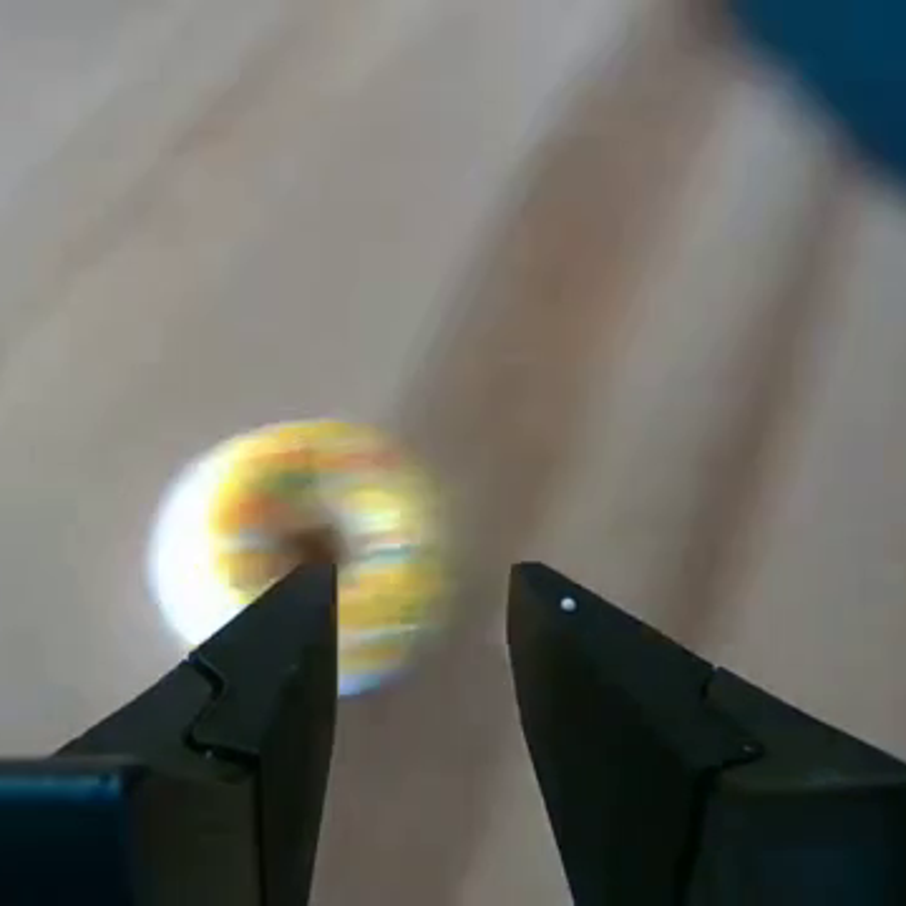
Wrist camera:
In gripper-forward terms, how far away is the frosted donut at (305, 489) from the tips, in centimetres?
3.8 cm.

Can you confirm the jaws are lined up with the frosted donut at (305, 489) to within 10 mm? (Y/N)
N.

